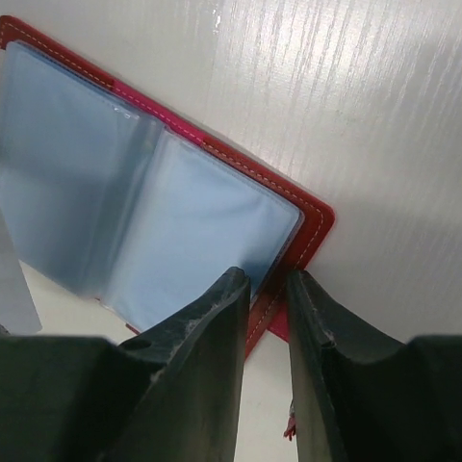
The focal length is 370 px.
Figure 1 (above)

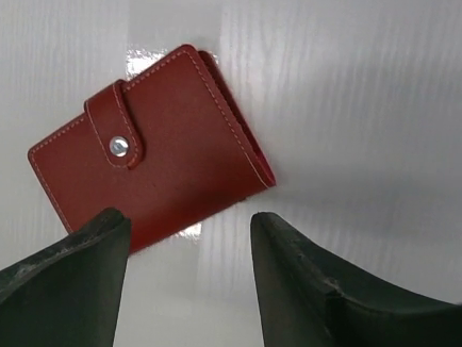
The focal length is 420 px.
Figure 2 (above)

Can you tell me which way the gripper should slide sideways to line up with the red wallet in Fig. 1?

right

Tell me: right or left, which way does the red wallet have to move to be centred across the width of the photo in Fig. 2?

right

